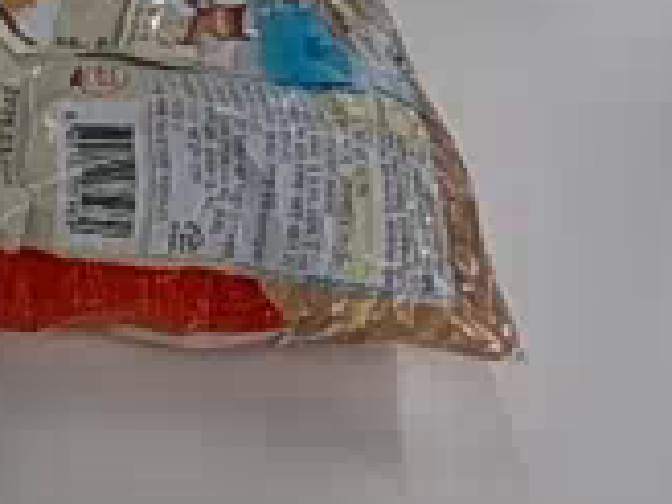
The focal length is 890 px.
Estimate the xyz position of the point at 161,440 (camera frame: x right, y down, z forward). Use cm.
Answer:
(-4.6, 4.9, 22.9)

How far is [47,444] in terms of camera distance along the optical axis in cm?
21.3

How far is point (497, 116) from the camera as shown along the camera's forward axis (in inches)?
15.39

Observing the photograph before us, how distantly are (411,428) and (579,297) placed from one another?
106mm

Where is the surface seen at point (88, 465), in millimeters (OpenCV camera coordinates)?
(-62, 53, 215)

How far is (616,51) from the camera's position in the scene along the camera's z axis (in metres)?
0.474

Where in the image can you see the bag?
[170,161]

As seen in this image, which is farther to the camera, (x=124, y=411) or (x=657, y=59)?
(x=657, y=59)

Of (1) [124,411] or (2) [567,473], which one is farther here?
(2) [567,473]

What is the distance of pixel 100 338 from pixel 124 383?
15mm

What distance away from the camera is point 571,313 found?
0.335 m

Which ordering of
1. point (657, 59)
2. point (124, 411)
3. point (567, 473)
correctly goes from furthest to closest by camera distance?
point (657, 59) → point (567, 473) → point (124, 411)

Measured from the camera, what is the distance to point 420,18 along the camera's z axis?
41.0cm

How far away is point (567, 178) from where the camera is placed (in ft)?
1.266

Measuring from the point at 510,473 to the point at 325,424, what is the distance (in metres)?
0.063

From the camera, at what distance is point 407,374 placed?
11.09 inches

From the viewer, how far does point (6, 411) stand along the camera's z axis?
0.213 meters

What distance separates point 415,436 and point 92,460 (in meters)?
0.099
